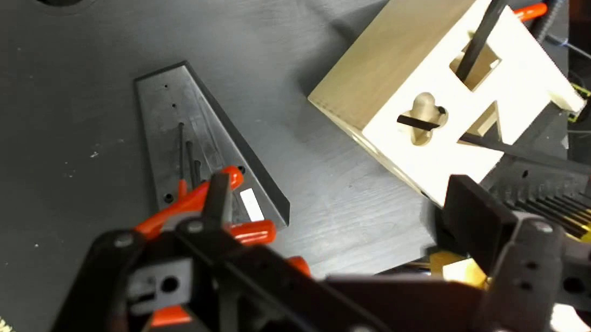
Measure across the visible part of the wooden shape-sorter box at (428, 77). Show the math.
Physical span ≈ 18.0 cm
Edge pixels: (378, 15), (497, 162)
Apparent span = √((497 − 378)² + (162 − 15)²) = 189 px
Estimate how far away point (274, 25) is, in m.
0.397
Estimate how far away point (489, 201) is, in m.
0.130
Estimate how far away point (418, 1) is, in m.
0.374
